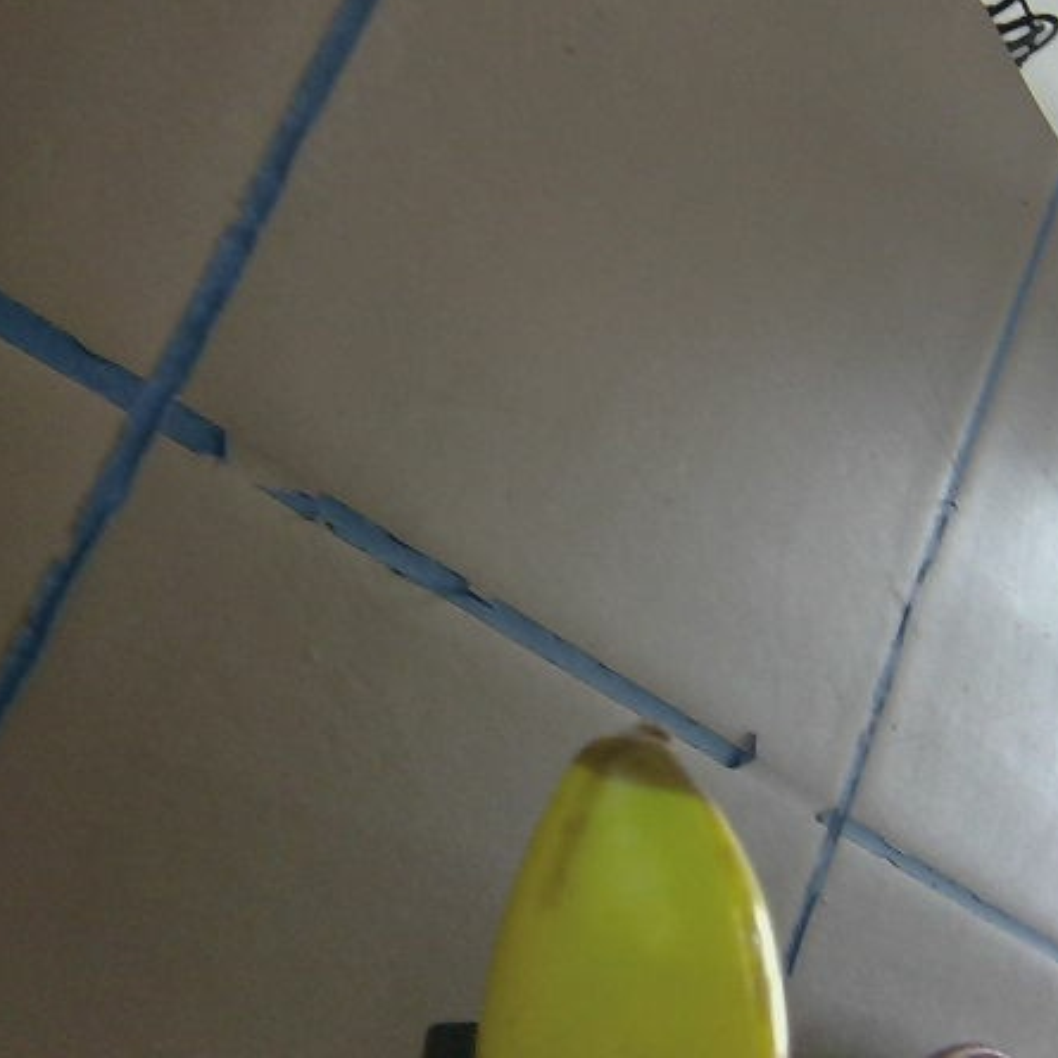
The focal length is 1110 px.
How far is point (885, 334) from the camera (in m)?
0.54
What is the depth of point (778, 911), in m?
0.53
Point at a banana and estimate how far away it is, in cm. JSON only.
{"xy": [635, 945], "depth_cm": 20.7}
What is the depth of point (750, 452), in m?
0.48
